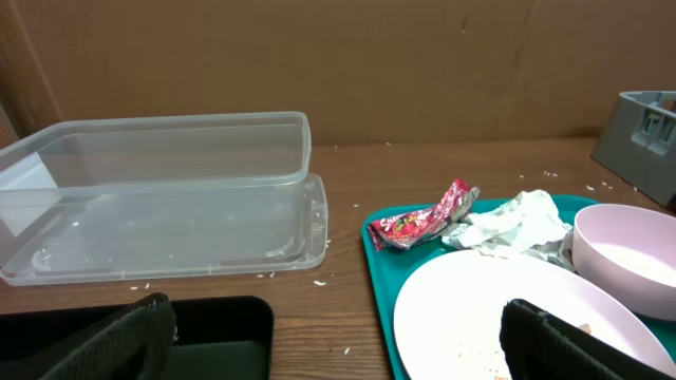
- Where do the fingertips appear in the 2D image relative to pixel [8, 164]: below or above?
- Below
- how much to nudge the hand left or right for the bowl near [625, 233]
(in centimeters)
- Right 29.2 centimeters
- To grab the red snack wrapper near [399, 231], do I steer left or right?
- Right
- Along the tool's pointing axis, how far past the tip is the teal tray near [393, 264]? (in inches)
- ~8.2 inches
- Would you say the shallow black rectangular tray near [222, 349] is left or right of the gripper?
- Left
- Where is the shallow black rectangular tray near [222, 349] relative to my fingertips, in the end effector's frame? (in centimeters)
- Left 9.0 centimeters; down 15.6 centimeters; forward 11.4 centimeters
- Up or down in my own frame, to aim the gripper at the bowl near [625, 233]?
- Down
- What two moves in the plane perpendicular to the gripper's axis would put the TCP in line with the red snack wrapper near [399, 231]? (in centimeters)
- Right 6.5 centimeters; down 12.7 centimeters
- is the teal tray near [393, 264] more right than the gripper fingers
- Yes
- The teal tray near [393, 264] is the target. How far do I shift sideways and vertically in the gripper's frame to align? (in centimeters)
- Right 5.5 centimeters; down 14.6 centimeters
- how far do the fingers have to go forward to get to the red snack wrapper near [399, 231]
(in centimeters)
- ~23.8 centimeters
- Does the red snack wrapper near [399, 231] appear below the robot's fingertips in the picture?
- No
